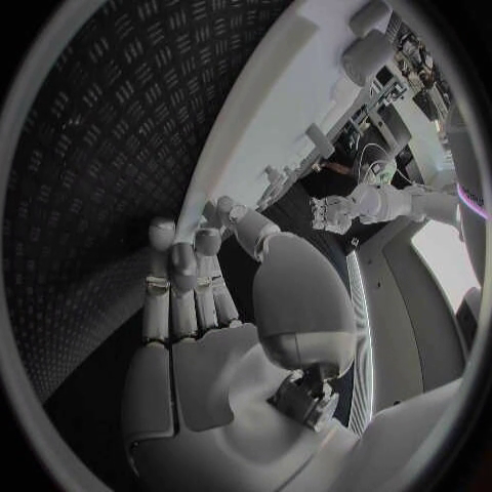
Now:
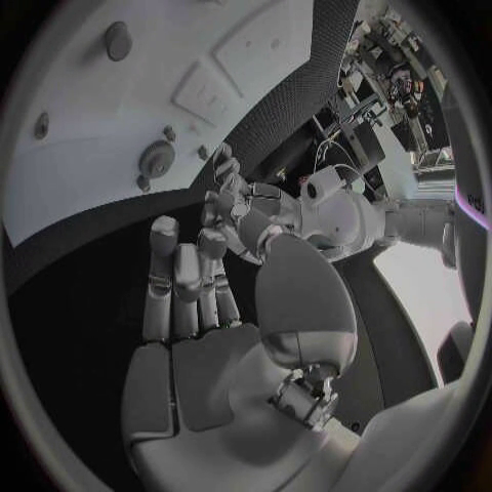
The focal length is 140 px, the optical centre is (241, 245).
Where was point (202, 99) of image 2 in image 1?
[304, 152]
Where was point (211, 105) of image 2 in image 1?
[305, 152]
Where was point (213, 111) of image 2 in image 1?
[304, 155]
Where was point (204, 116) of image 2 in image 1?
[300, 159]
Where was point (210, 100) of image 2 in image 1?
[306, 151]
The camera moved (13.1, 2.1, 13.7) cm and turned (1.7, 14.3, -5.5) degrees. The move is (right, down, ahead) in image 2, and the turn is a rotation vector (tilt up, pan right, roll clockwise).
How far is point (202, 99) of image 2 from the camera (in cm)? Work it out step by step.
In image 1: (304, 152)
Lens distortion: too large to triangulate
Depth ≈ 14.6 cm
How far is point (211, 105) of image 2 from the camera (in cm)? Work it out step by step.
In image 1: (305, 152)
Lens distortion: too large to triangulate
Depth ≈ 16.5 cm
